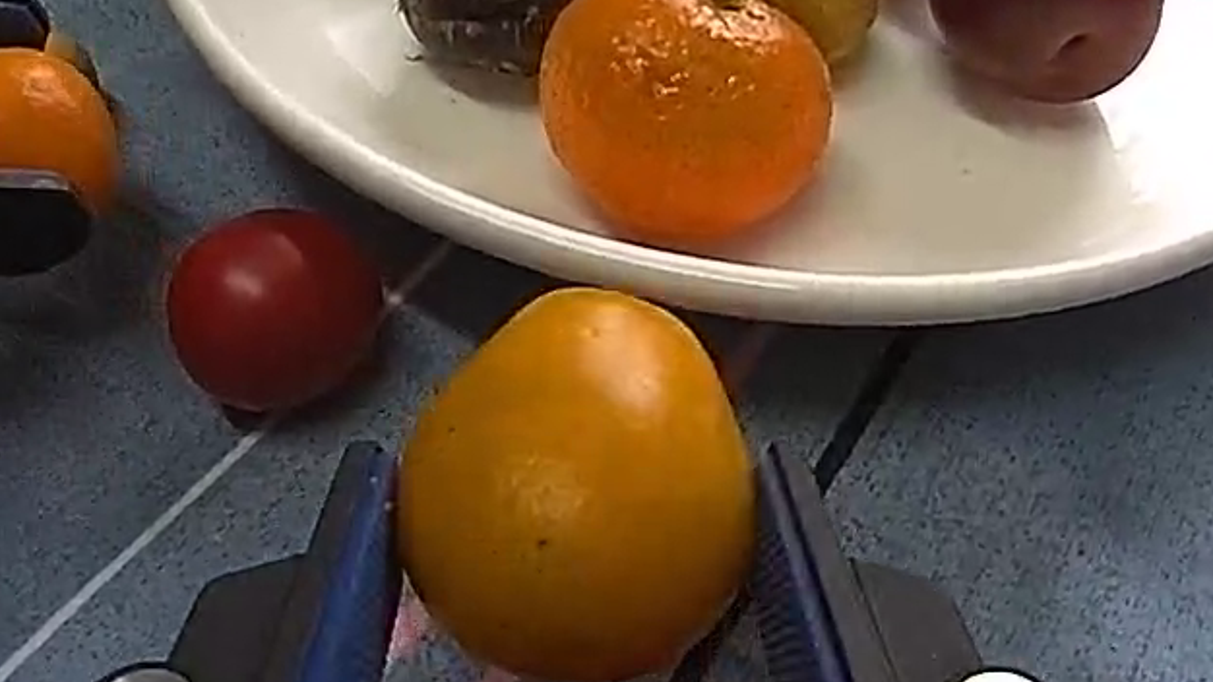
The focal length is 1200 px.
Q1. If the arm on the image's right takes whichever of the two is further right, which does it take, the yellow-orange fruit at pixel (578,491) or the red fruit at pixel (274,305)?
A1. the yellow-orange fruit

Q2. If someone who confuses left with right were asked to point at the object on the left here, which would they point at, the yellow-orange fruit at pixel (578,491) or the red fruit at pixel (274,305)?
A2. the yellow-orange fruit

